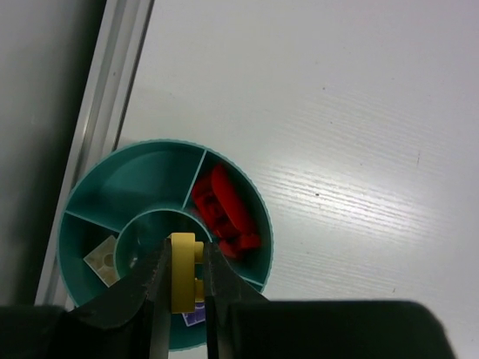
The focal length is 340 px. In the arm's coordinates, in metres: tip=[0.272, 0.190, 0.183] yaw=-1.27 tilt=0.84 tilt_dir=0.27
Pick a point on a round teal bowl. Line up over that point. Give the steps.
Round teal bowl: at (133, 198)
Going straight down, the gripper lands at: (188, 250)
Error right in the image: about -0.048 m
Error up in the image: about 0.022 m
Image right, in the arm's axes = (cos(yaw), sin(yaw)) = (cos(-1.27), sin(-1.27)) = (0.296, -0.955)
Image up, in the arm's axes = (-sin(yaw), cos(yaw)) = (0.955, 0.296)
Move = error right * image right + error up * image up = -0.048 * (0.296, -0.955) + 0.022 * (0.955, 0.296) = (0.007, 0.052) m
New position = tip + move = (0.272, 0.190) + (0.007, 0.052) = (0.279, 0.242) m
Distance to move = sqrt(0.007^2 + 0.052^2) = 0.052 m
Lined up before the move (within 0.02 m)? 0.052 >= 0.02, so no
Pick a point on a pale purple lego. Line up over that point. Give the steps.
Pale purple lego: at (192, 321)
Going straight down, the gripper lands at: (188, 250)
Error right in the image: about 0.001 m
Error up in the image: about -0.071 m
Image right, in the arm's axes = (cos(yaw), sin(yaw)) = (cos(-1.27), sin(-1.27)) = (0.296, -0.955)
Image up, in the arm's axes = (-sin(yaw), cos(yaw)) = (0.955, 0.296)
Move = error right * image right + error up * image up = 0.001 * (0.296, -0.955) + (-0.071) * (0.955, 0.296) = (-0.068, -0.022) m
New position = tip + move = (0.272, 0.190) + (-0.068, -0.022) = (0.204, 0.168) m
Distance to move = sqrt((-0.068)^2 + (-0.022)^2) = 0.071 m
Lined up before the move (within 0.02 m)? 0.071 >= 0.02, so no
